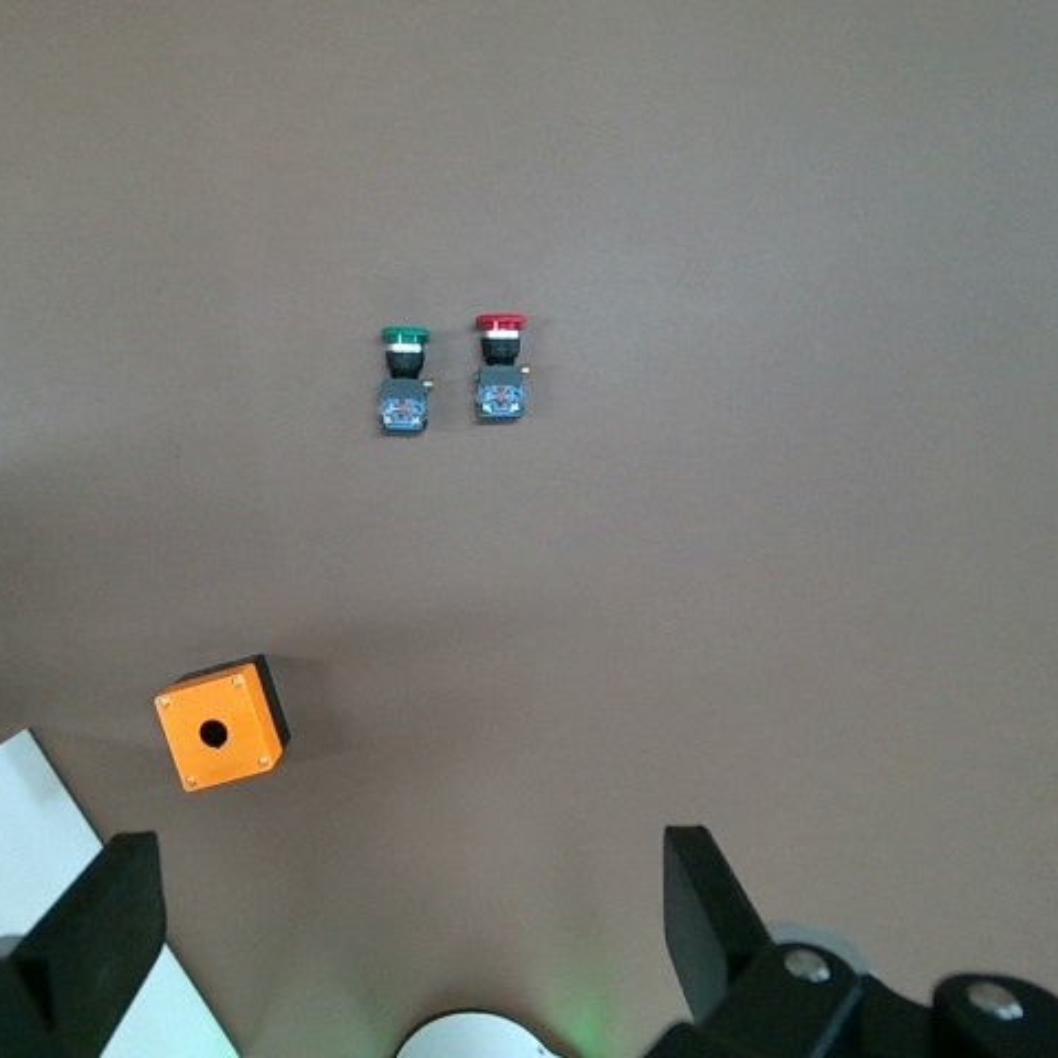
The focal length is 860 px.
Set the gripper width for the orange box at 223,717: how wide is it?
Answer:
8.4 cm
